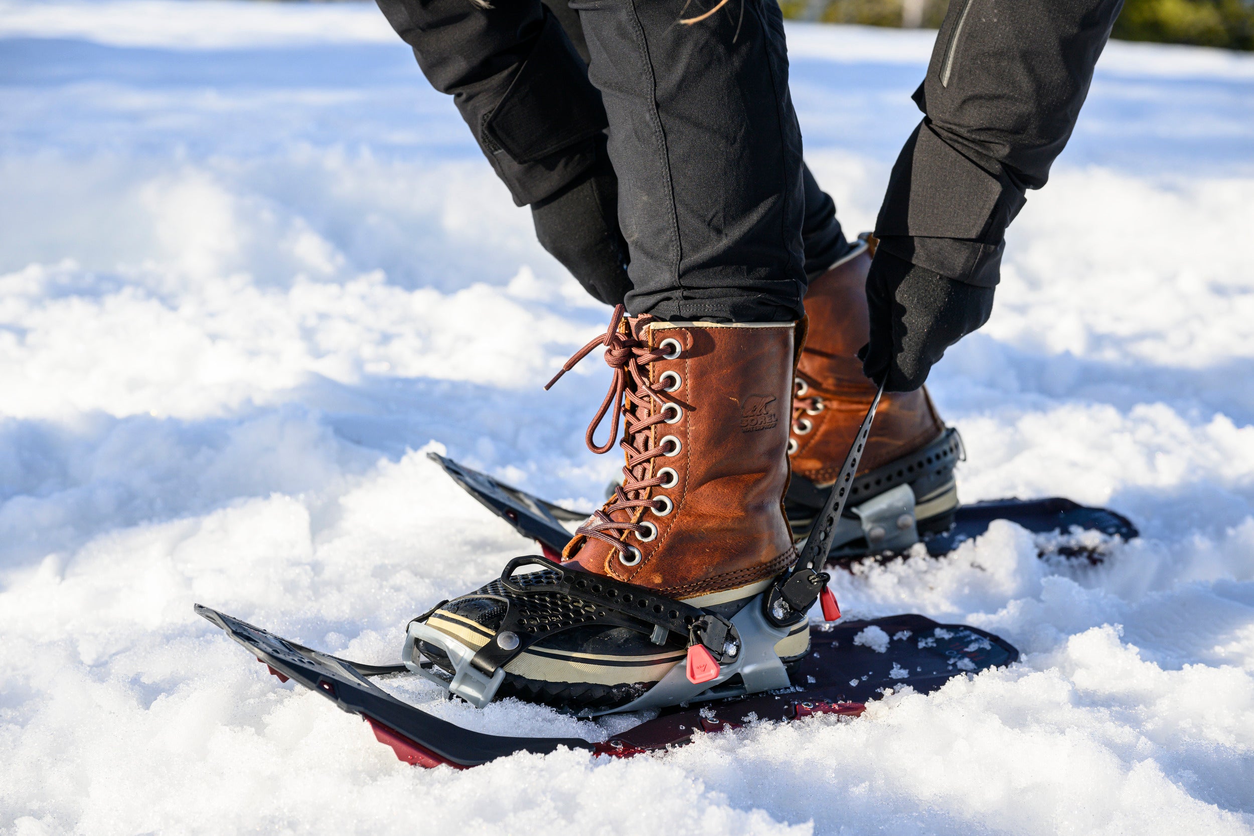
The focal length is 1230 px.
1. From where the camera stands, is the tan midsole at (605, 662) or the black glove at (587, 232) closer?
The tan midsole
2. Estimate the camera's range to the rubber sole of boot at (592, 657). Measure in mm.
799 millimeters
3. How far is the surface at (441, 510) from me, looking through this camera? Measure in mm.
1117 millimeters
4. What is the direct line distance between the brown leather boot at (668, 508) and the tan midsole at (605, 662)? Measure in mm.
110 millimeters
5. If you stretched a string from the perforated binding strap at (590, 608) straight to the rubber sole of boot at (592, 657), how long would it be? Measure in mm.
33 millimeters
